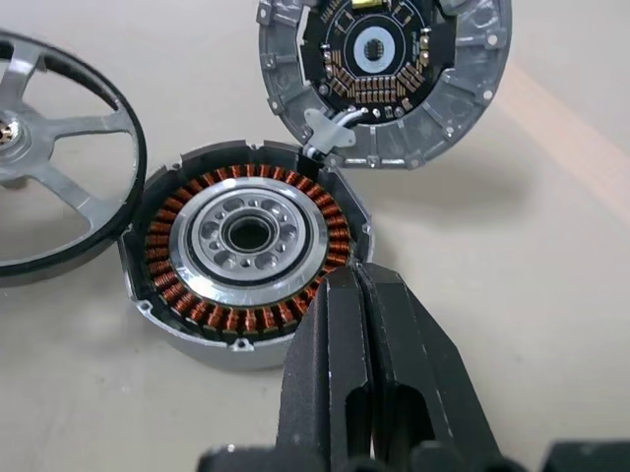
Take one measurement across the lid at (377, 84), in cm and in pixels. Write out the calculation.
Actual span ≈ 8.6 cm
Edges: (266, 84), (497, 84)
Apparent span = 497 - 266 = 231 px
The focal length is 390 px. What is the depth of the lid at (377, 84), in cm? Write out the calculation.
Depth = focal length · actual span / apparent span = 390 · 8.6 / 231 = 14.5 cm
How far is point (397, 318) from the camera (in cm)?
7.2
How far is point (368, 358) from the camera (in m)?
0.066
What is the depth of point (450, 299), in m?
0.156
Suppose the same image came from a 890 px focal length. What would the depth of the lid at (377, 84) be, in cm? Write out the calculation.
Depth = focal length · actual span / apparent span = 890 · 8.6 / 231 = 33.1 cm
